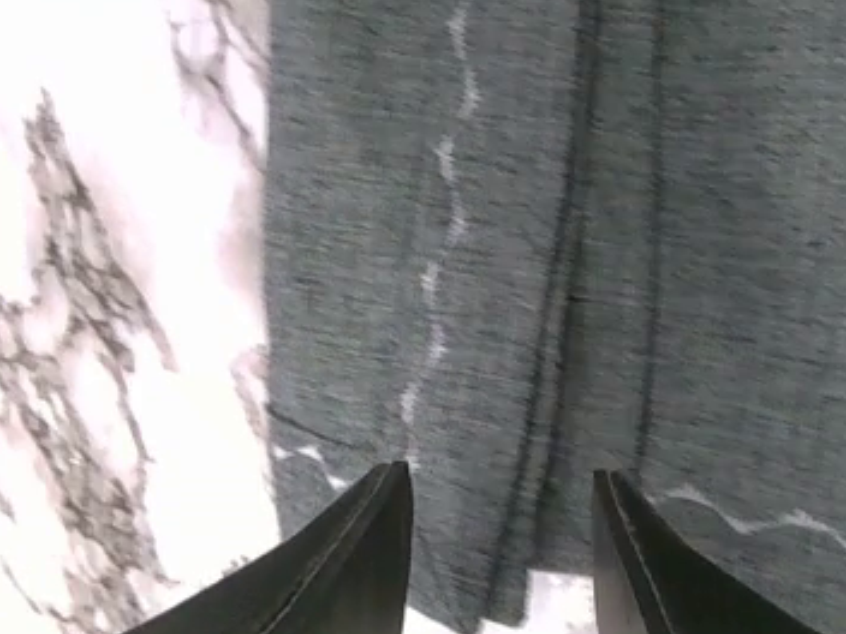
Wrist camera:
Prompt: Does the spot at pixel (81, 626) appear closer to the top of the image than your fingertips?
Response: No.

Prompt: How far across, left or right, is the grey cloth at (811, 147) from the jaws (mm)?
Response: Best guess: 52 mm right.

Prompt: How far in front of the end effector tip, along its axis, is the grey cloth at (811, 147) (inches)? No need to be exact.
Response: Approx. 2 in.

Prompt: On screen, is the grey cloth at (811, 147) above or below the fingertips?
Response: The grey cloth at (811, 147) appears above the fingertips in the picture.

